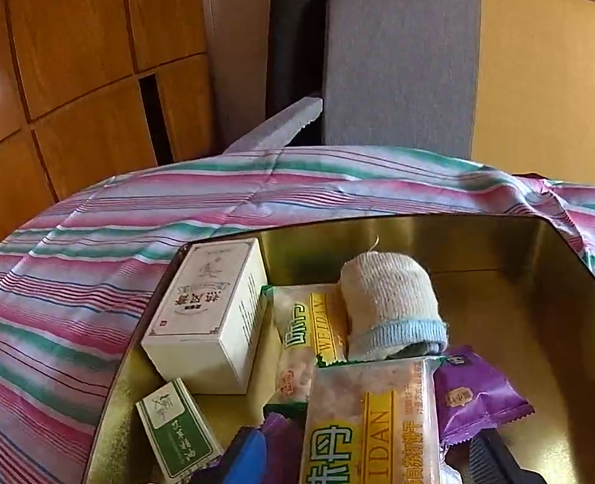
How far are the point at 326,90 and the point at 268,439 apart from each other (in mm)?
929

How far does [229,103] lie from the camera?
52.48 inches

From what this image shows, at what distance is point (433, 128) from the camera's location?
860 millimetres

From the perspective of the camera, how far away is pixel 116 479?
0.481 ft

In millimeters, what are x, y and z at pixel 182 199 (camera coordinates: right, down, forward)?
(-149, -59, 478)

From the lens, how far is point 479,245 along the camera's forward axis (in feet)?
0.857

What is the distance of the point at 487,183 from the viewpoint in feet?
1.269

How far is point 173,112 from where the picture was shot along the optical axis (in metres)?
1.088

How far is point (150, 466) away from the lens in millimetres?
175

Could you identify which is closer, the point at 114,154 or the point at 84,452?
the point at 84,452

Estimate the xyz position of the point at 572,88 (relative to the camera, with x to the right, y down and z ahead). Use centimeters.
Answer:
(60.4, -41.1, 67.8)

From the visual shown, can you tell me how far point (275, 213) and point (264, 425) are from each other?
258mm

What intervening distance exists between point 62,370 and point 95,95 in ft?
2.686

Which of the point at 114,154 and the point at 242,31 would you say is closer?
the point at 114,154

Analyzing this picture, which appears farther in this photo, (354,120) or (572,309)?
(354,120)

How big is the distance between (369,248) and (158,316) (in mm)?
153

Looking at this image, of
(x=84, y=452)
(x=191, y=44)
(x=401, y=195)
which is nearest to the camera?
(x=84, y=452)

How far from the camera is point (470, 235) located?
0.259m

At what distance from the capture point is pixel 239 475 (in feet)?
0.278

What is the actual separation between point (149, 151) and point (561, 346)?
111.5 centimetres

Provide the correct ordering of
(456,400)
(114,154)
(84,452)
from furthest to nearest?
(114,154), (84,452), (456,400)

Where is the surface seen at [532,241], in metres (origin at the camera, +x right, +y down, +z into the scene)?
(0.173, -0.008, 0.248)

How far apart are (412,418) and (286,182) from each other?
36.2 cm
